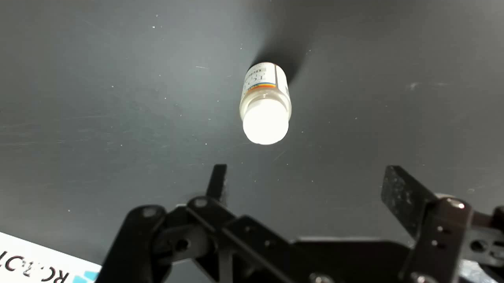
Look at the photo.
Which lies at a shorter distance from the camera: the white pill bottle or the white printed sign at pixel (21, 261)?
The white pill bottle.
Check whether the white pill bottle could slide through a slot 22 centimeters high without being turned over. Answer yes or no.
Yes.
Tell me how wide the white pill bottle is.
4.8 centimeters.
